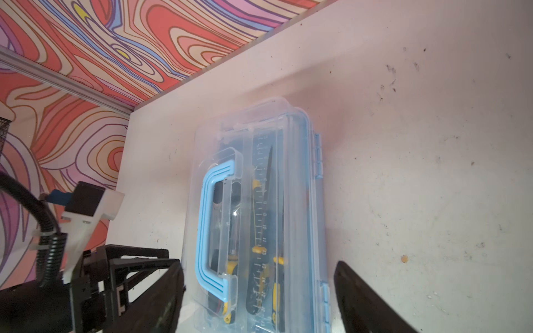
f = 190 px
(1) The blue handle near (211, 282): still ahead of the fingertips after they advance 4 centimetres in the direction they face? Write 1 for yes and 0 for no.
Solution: 1
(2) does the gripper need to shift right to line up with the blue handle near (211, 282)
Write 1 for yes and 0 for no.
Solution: 0
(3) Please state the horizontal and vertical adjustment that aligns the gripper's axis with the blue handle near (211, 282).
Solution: left by 5.3 centimetres / down by 14.1 centimetres
